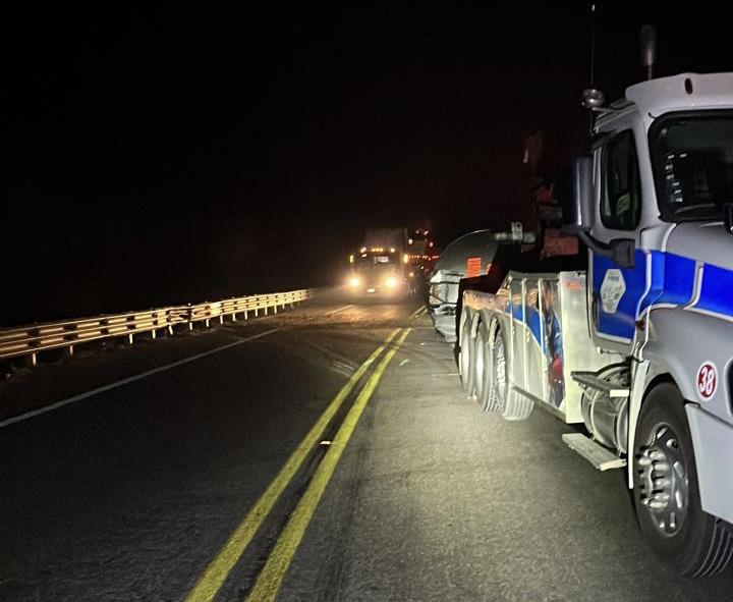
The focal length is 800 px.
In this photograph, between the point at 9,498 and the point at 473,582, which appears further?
the point at 9,498

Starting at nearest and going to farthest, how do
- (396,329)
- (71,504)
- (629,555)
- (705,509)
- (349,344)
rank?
1. (705,509)
2. (629,555)
3. (71,504)
4. (349,344)
5. (396,329)

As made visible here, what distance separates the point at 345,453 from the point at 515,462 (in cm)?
164

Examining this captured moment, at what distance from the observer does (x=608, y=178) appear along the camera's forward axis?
232 inches

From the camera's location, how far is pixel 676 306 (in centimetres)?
477

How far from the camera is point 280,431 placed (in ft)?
29.6

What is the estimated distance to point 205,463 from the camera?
759 centimetres

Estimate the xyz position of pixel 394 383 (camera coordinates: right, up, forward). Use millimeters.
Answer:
(444, -1307, 12664)

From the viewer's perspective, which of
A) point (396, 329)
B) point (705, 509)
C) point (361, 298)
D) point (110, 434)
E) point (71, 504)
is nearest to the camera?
point (705, 509)

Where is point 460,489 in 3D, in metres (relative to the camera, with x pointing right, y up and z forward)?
(0.76, -1.52, 6.43)

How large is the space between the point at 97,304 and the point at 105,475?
150ft

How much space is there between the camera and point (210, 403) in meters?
11.1

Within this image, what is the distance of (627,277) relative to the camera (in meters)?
5.55

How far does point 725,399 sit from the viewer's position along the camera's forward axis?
4.00m

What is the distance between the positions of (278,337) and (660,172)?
1822 cm

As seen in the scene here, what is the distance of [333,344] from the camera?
19.8m

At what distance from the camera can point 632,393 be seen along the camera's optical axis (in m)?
5.12

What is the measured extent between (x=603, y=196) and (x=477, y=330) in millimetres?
4519

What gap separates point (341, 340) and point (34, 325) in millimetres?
7517

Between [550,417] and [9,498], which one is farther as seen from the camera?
[550,417]

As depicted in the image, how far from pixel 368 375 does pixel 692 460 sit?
9.48 meters

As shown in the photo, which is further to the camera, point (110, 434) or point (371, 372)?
point (371, 372)

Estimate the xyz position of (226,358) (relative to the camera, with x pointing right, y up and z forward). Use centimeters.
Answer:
(-306, -125, 1748)
